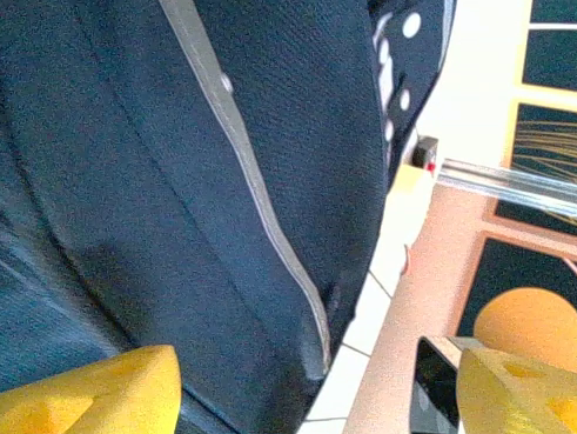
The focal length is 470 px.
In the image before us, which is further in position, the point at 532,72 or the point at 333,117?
the point at 532,72

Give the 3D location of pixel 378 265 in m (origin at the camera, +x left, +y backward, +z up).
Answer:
(-0.127, -0.650, -0.067)

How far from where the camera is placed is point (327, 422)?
2.158 feet

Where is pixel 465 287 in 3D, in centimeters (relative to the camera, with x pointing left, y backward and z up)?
(-31.3, -81.1, -12.4)

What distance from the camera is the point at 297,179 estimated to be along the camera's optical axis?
0.17 m

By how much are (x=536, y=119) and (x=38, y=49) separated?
70.7cm

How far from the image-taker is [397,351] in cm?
80.7

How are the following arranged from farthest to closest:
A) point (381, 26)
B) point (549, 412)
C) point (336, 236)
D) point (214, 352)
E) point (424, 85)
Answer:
1. point (424, 85)
2. point (381, 26)
3. point (336, 236)
4. point (214, 352)
5. point (549, 412)

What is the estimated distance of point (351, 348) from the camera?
659mm

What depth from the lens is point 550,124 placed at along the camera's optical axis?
0.65m

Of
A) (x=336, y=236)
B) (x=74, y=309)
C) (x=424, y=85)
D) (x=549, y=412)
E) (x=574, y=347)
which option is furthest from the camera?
(x=574, y=347)

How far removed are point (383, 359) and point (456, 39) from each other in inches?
20.84

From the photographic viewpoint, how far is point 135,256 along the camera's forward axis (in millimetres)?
112

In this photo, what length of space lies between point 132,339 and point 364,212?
135mm

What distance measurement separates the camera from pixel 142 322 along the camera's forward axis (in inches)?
4.70

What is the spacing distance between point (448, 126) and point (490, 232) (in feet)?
0.70

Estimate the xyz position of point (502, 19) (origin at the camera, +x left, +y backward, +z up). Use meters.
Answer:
(-0.246, -0.512, 0.227)

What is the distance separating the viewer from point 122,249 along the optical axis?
108mm

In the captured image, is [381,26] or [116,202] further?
[381,26]

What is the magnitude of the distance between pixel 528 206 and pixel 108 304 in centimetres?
85.8

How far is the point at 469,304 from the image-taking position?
0.80m

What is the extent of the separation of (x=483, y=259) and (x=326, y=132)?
2.408 ft
